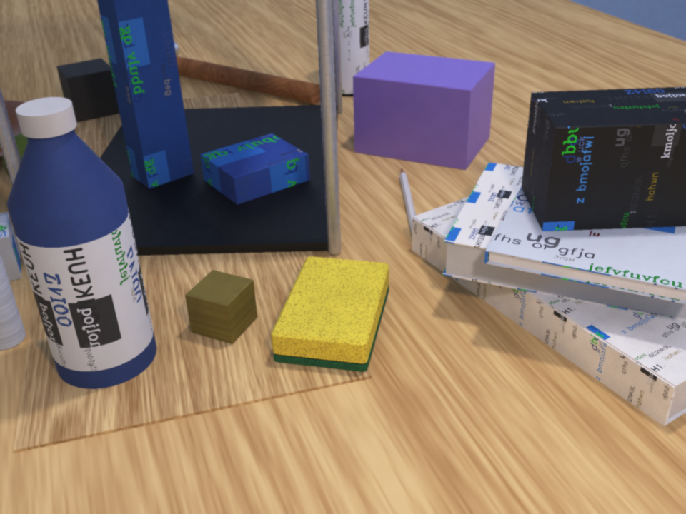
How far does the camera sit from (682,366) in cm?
44.4

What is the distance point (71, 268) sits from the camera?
43.9 centimetres

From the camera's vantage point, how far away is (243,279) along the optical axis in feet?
1.736

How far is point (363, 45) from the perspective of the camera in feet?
2.993

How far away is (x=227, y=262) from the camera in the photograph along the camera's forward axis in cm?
61.4

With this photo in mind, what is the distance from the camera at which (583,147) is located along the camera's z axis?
1.554 feet

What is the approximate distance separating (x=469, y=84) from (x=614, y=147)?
269 millimetres

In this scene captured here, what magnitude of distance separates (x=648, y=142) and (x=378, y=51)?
2.246 ft

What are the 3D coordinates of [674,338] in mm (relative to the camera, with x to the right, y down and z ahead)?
(207, 50, 467)

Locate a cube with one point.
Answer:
[89, 88]

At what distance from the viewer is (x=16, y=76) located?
1055 millimetres

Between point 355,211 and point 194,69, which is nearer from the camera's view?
point 355,211

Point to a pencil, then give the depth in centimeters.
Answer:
[407, 197], 69.1 centimeters

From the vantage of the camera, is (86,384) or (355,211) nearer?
(86,384)

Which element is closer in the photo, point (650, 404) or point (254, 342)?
point (650, 404)

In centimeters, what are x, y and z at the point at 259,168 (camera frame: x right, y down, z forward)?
(-7.6, -8.1, 68.1)

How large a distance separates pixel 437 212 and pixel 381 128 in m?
0.184

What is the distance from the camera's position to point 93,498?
0.414 m

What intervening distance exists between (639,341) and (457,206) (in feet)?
0.666
